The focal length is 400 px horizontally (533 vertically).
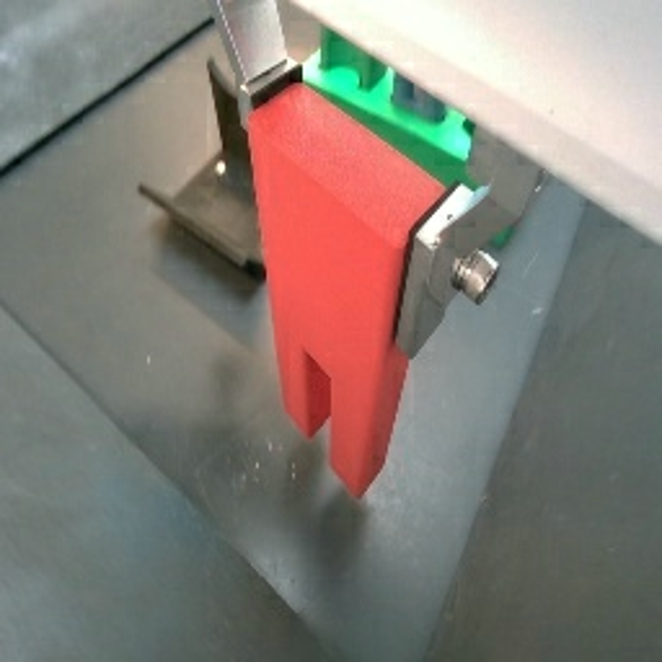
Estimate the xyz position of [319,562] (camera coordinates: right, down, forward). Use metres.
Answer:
(-0.003, 0.106, 0.244)

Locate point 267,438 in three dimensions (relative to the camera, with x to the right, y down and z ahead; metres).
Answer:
(-0.039, 0.056, 0.280)

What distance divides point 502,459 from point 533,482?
0.027 meters

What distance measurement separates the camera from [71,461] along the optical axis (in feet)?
0.761

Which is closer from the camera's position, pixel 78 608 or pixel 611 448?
pixel 78 608

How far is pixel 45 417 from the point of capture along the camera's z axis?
0.816 ft

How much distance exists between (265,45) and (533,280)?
11.36 inches

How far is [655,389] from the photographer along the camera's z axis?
21.6 centimetres

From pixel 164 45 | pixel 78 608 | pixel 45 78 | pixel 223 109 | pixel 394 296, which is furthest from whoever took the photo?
pixel 164 45

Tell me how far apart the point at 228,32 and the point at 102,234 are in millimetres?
301

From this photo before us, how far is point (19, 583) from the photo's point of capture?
6.74 inches

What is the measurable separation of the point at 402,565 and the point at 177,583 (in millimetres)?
128

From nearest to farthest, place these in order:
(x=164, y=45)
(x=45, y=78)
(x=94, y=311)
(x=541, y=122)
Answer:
(x=541, y=122), (x=94, y=311), (x=45, y=78), (x=164, y=45)

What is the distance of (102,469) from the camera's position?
237mm

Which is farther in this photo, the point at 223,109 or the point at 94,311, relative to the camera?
the point at 223,109

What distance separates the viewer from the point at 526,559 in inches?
8.18

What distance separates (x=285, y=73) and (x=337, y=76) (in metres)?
0.283

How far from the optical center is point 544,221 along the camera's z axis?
371 mm

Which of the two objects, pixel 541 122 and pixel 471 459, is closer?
pixel 541 122

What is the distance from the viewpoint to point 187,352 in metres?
0.312

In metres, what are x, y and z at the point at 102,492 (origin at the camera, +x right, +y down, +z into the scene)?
(-0.124, 0.068, 0.225)

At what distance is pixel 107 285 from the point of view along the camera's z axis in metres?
0.343

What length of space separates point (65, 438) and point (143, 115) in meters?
0.318
